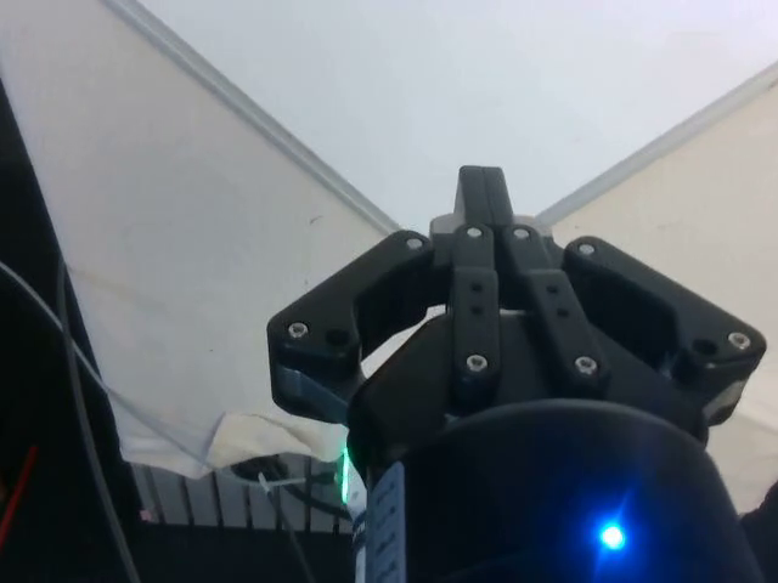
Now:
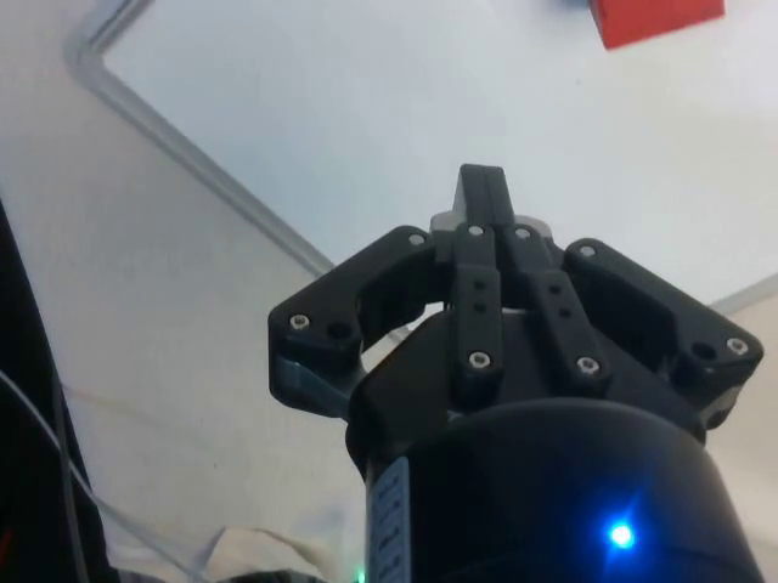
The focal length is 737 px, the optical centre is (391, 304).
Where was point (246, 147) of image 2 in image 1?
[201, 24]
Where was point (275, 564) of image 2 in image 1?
[270, 447]
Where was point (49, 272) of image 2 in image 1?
[46, 155]
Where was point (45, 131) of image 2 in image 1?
[33, 19]
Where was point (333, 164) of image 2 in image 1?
[277, 37]
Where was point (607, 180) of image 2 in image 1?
[516, 42]
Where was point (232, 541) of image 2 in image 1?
[231, 427]
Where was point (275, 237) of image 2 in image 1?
[234, 111]
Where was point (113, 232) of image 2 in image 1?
[96, 113]
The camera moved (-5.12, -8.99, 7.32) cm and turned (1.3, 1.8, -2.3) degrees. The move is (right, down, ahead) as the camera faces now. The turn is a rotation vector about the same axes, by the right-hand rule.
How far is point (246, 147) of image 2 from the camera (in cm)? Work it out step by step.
Match in image 1: (201, 24)
Lens distortion: small
With the camera's turn undone = (201, 24) rotated by (-1.3, -1.8, 2.3) degrees = (189, 33)
Disparity in y = 33 - 147 = -114 px
Pixels from centre = 33 - 304 = -271 px
Depth = (focal length · move down - pixels from centre · move ahead) / disparity = (737 · (-8.99) - (-271) · 7.32) / (-114) = (-6625.63 - (-1983.72)) / (-114) = -4641.91 / (-114) = 40.7 cm
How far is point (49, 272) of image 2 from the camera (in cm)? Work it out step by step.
Match in image 1: (46, 155)
Lens distortion: small
With the camera's turn undone = (46, 155) rotated by (-1.3, -1.8, 2.3) degrees = (25, 156)
Disparity in y = 156 - 272 = -116 px
Pixels from centre = 156 - 304 = -148 px
Depth = (focal length · move down - pixels from centre · move ahead) / disparity = (737 · (-8.99) - (-148) · 7.32) / (-116) = (-6625.63 - (-1083.36)) / (-116) = -5542.27 / (-116) = 47.8 cm
